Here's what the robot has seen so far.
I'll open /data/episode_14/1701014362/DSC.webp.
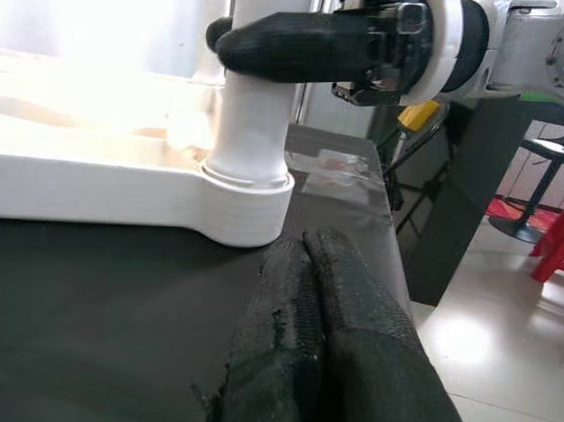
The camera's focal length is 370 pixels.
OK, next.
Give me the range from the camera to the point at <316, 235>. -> Approximately 9.0cm.
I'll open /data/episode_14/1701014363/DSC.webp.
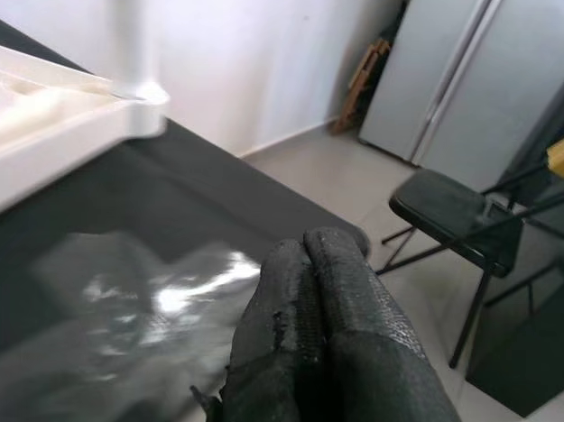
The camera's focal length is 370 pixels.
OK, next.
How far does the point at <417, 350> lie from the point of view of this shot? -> Approximately 6.1cm.
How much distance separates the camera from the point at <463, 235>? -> Approximately 98.5cm.
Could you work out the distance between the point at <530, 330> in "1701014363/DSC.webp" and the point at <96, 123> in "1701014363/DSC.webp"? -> Approximately 109.2cm.
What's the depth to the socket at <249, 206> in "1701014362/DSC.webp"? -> Approximately 23.0cm.
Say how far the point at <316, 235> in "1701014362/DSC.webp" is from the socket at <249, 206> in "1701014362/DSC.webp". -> Approximately 14.3cm.
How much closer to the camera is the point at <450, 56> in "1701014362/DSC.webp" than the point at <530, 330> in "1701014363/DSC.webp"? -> 76.6cm.
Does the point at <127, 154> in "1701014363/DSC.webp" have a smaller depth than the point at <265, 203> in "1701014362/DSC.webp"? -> No.
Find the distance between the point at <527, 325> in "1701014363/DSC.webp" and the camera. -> Approximately 95.0cm.
